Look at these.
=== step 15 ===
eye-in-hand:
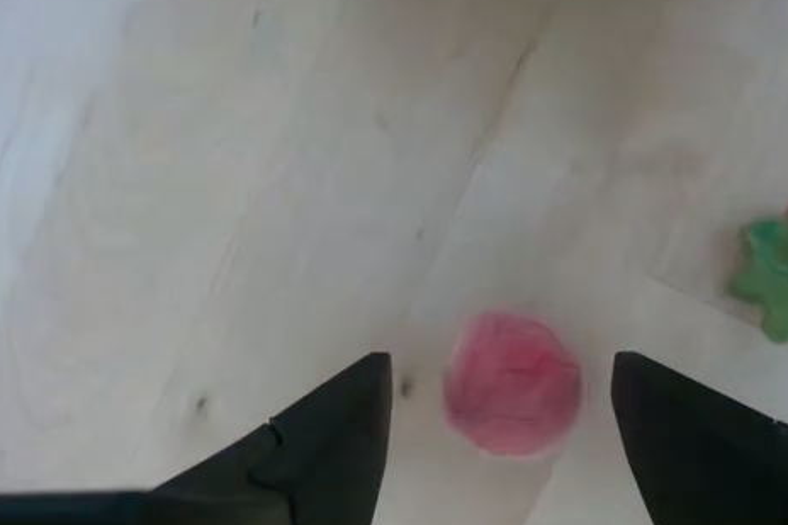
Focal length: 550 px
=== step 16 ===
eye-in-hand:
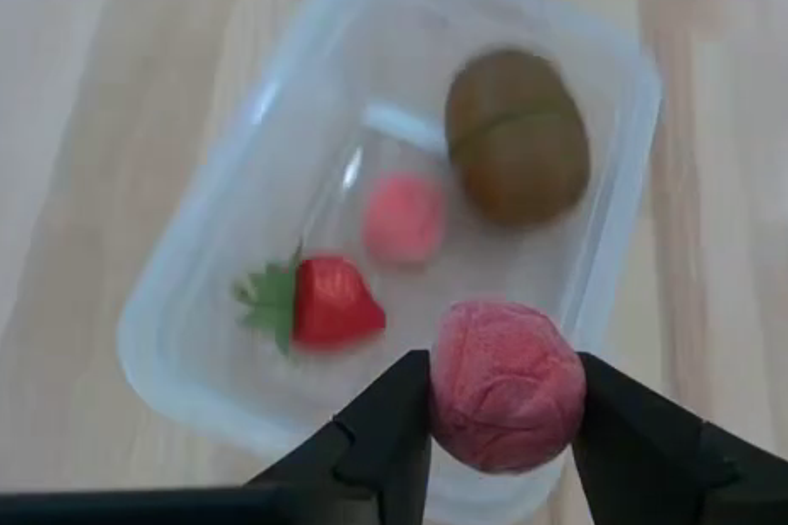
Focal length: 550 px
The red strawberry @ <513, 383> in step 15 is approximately 3.1 centimeters in width.
